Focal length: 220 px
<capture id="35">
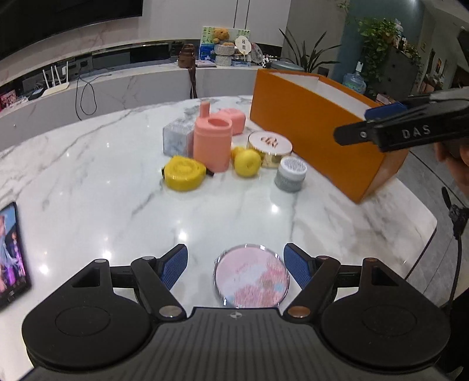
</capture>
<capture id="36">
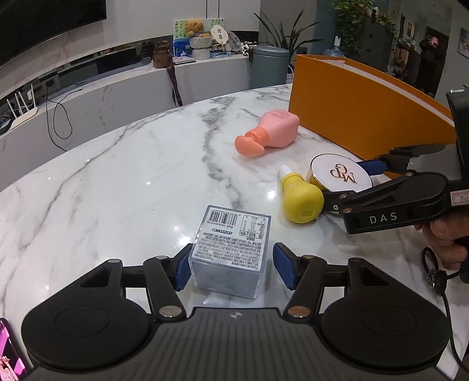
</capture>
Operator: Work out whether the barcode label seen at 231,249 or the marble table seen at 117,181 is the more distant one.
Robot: the marble table
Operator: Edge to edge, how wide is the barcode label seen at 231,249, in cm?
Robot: ~4.3 centimeters
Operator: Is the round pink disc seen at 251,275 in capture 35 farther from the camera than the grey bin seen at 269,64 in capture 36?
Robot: no
